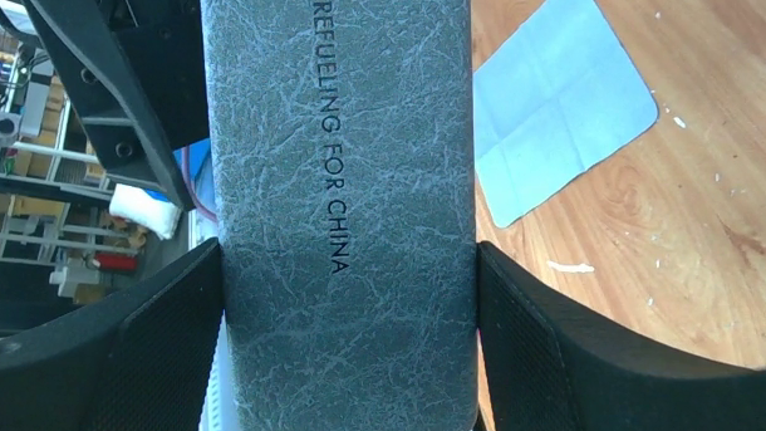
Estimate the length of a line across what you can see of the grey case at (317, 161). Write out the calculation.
Physical size ≈ 6.3 cm
Edge pixels: (213, 164), (473, 158)
Size in pixels = √((473 − 213)² + (164 − 158)²) = 260 px
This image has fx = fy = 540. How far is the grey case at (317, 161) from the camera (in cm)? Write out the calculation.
Depth = focal length × physical size ÷ size in pixels = 540 × 6.3 ÷ 260 = 13.1 cm
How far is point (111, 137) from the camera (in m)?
0.205
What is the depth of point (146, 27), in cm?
20.8
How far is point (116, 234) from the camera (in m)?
4.634
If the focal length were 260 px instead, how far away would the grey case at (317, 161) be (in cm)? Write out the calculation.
Depth = focal length × physical size ÷ size in pixels = 260 × 6.3 ÷ 260 = 6.3 cm
